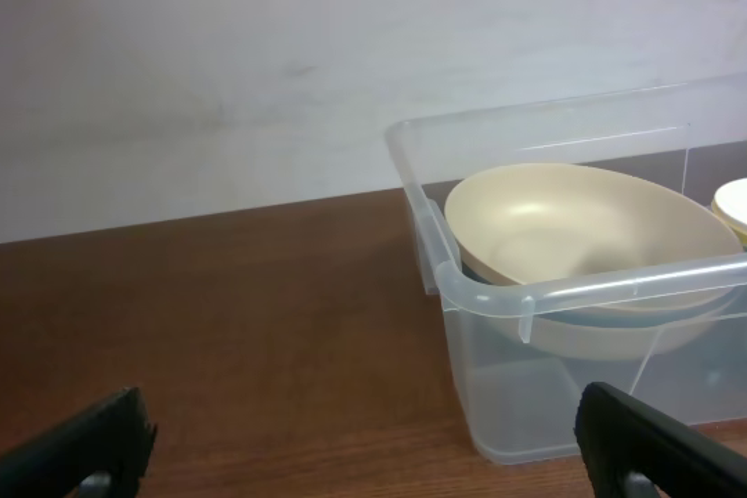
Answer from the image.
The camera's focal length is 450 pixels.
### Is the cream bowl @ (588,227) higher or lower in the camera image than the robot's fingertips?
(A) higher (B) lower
A

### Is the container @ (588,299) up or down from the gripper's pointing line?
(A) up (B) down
B

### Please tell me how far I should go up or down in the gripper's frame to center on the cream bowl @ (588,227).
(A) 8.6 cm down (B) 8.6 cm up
A

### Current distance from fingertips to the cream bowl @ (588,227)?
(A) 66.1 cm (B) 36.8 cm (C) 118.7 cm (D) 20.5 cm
B

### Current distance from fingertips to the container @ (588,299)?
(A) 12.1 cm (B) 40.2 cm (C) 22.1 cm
A

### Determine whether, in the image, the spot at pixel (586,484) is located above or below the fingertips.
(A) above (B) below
B

